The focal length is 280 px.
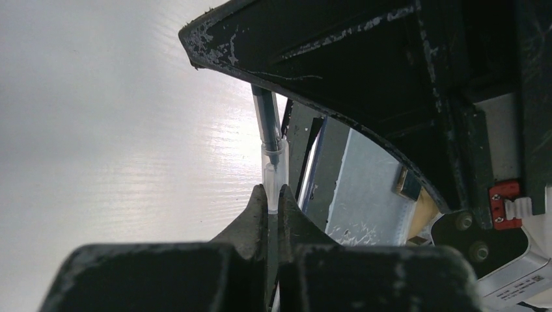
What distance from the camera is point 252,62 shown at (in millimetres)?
102

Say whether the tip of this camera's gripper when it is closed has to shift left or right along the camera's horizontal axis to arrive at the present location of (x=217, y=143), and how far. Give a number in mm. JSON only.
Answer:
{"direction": "left", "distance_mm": 44}

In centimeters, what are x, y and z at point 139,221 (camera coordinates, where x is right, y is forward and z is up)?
(-8.9, 18.0, -4.2)

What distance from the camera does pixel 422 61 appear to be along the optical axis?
79mm

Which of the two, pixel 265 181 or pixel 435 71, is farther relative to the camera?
pixel 265 181

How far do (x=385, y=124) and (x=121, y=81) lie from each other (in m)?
0.141

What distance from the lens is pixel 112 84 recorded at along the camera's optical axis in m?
0.152

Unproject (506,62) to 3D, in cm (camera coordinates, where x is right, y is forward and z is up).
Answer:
(6.0, 7.2, 2.5)

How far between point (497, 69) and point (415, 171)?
0.039 meters

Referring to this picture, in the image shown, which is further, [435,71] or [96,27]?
[96,27]

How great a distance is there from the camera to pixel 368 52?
86 millimetres

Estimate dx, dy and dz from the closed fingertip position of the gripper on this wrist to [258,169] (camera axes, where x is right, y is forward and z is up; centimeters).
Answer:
(-1.5, 10.4, 0.6)

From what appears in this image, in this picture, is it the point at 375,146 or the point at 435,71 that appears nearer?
the point at 435,71

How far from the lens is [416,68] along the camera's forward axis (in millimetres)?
83

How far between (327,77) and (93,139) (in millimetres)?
131

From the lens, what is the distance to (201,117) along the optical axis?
19.8cm

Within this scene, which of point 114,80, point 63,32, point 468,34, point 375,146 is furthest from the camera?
point 375,146

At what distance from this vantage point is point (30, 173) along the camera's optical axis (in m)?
0.134

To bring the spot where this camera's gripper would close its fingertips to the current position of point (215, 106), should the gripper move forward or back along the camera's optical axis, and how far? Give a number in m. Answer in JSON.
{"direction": "forward", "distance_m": 0.055}

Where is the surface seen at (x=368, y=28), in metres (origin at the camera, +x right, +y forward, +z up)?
(0.027, 0.082, 0.038)

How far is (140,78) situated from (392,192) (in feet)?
1.633

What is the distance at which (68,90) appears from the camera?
5.42 inches

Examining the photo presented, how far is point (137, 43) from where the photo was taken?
15.7 centimetres

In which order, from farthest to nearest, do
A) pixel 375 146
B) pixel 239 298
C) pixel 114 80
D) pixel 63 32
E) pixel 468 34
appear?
pixel 375 146 → pixel 114 80 → pixel 63 32 → pixel 468 34 → pixel 239 298

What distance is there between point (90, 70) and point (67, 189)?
64mm

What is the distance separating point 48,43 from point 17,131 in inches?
1.69

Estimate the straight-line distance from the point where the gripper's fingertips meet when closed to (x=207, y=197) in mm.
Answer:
87
